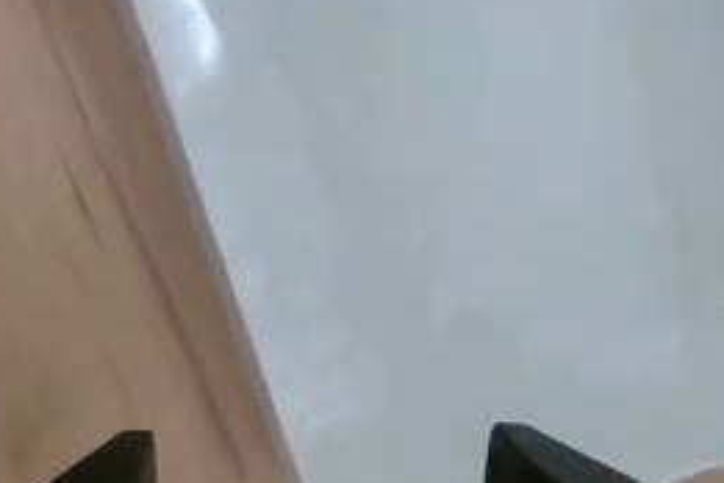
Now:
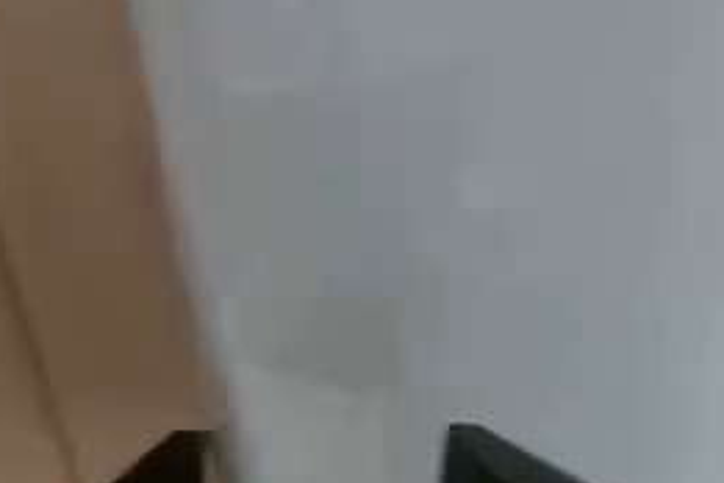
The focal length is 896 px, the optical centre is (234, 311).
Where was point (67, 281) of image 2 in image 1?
[126, 159]
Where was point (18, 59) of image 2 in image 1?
[87, 54]
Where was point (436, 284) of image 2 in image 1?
[317, 138]
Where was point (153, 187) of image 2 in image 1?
[160, 106]
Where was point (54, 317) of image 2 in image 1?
[122, 179]
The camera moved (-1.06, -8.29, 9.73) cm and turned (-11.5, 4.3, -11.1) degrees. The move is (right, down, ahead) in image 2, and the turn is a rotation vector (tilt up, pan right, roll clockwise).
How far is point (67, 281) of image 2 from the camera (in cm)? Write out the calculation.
Match in image 1: (126, 159)
Lens distortion: small
With the camera's turn undone = (126, 159) rotated by (11.5, -4.3, 11.1) degrees = (101, -64)
Parallax in y = -64 − 281 = -345 px
Pixels from centre = -64 − 311 = -375 px
Depth = (focal length × move down − pixels from centre × move ahead) ÷ parallax = (896 × (-8.29) − (-375) × 9.73) ÷ (-345) = (-7427.84 − (-3648.75)) ÷ (-345) = -3779.09 ÷ (-345) = 11.0 cm
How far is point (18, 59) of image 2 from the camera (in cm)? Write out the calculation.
Match in image 1: (87, 54)
Lens distortion: small
With the camera's turn undone = (87, 54) rotated by (11.5, -4.3, 11.1) degrees = (78, -194)
Parallax in y = -194 − 59 = -253 px
Pixels from centre = -194 − 311 = -505 px
Depth = (focal length × move down − pixels from centre × move ahead) ÷ parallax = (896 × (-8.29) − (-505) × 9.73) ÷ (-253) = (-7427.84 − (-4913.65)) ÷ (-253) = -2514.19 ÷ (-253) = 9.9 cm
